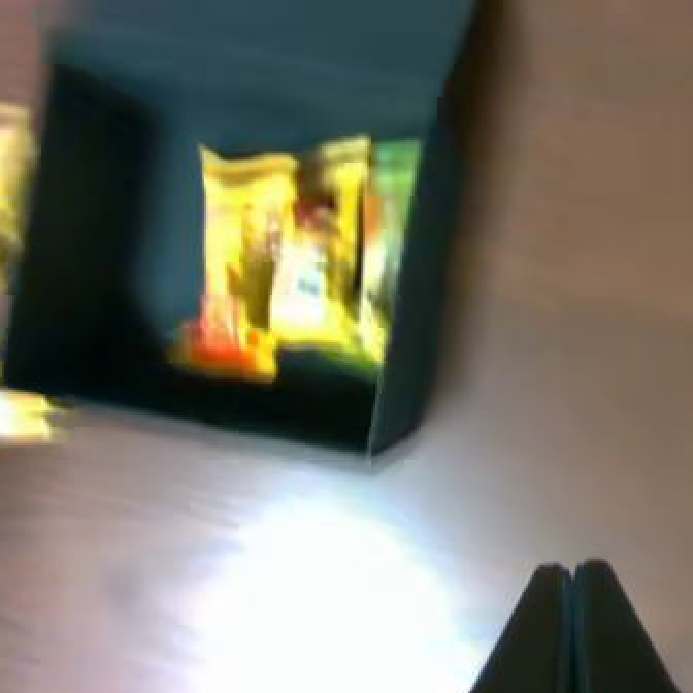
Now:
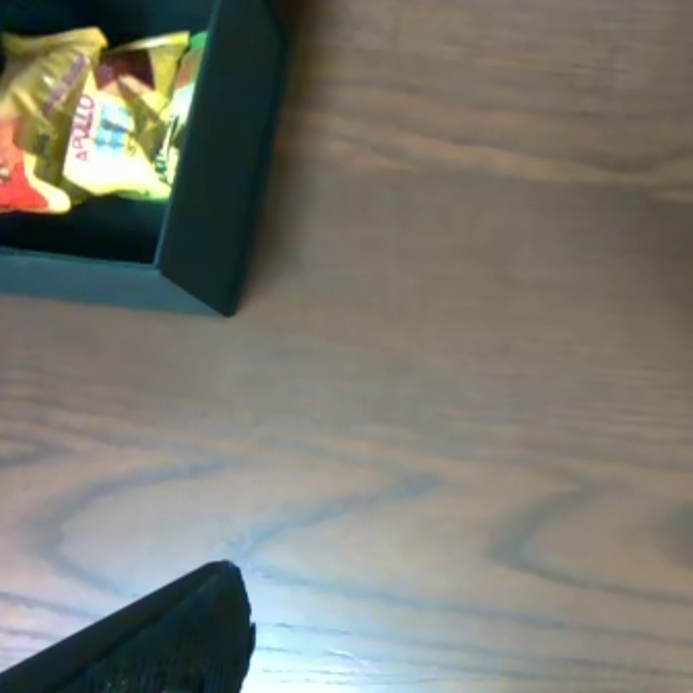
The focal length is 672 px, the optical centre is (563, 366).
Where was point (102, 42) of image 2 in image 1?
[296, 182]
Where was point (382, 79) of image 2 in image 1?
[559, 199]
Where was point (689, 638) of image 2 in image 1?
out of view
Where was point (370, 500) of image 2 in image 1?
hidden
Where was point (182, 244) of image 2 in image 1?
[386, 428]
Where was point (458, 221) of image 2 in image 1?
[629, 361]
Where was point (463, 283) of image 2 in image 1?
[629, 425]
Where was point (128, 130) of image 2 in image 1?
[326, 283]
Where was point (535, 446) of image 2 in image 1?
[686, 587]
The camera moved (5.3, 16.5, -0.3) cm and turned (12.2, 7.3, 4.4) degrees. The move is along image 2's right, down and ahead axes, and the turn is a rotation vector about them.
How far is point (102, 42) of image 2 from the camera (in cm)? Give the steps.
Match in image 1: (296, 182)
Lens distortion: small
With the camera's turn undone = (296, 182) rotated by (-12.2, -7.3, -4.4) degrees = (193, 348)
Parallax in y = 348 - 42 = 306 px
Pixels from centre = 348 - 366 = -18 px
Depth = (focal length * move down - pixels from centre * move ahead) / parallax = (672 * 16.5 - (-18) * (-0.3)) / 306 = (11088 - 5.4) / 306 = 11082.6 / 306 = 36.2 cm
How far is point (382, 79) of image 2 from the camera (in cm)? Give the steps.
Match in image 1: (559, 199)
Lens distortion: small
With the camera's turn undone = (559, 199) rotated by (-12.2, -7.3, -4.4) degrees = (467, 349)
Parallax in y = 349 - 79 = 270 px
Pixels from centre = 349 - 366 = -17 px
Depth = (focal length * move down - pixels from centre * move ahead) / parallax = (672 * 16.5 - (-17) * (-0.3)) / 270 = (11088 - 5.1) / 270 = 11082.9 / 270 = 41.0 cm
